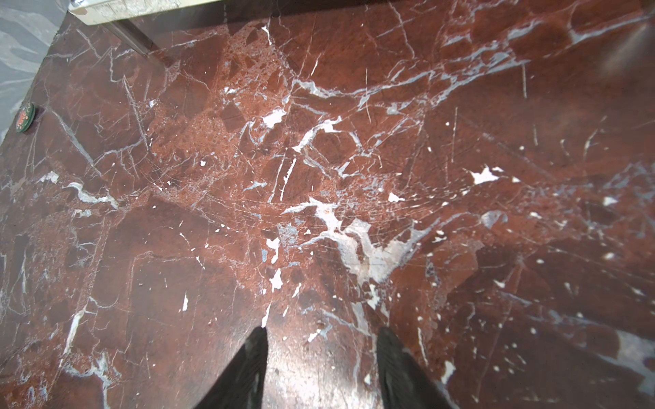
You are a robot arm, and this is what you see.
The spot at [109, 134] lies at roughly 28 cm from the camera.
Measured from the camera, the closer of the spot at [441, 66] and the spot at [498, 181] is the spot at [498, 181].
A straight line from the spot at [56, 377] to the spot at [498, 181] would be 39 cm long.
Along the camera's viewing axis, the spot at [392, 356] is 7 cm out.
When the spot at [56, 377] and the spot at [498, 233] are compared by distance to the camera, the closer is the spot at [498, 233].
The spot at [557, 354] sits 10 cm from the camera.
